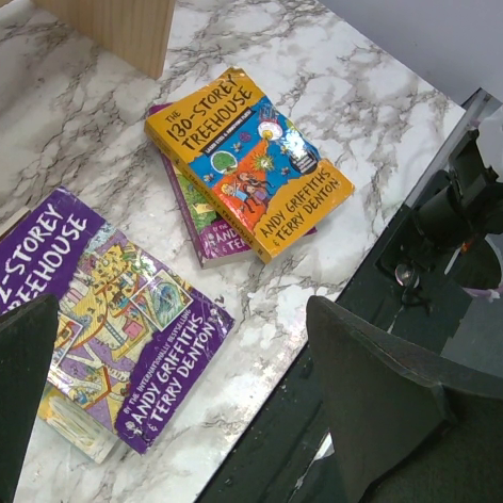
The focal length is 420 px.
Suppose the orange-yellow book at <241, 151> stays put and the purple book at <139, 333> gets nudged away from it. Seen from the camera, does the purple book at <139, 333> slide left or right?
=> left
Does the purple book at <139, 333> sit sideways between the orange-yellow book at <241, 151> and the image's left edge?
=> yes
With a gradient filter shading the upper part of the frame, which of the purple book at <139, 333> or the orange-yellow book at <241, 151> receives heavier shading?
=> the orange-yellow book
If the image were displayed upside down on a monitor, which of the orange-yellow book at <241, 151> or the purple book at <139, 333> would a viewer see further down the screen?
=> the orange-yellow book
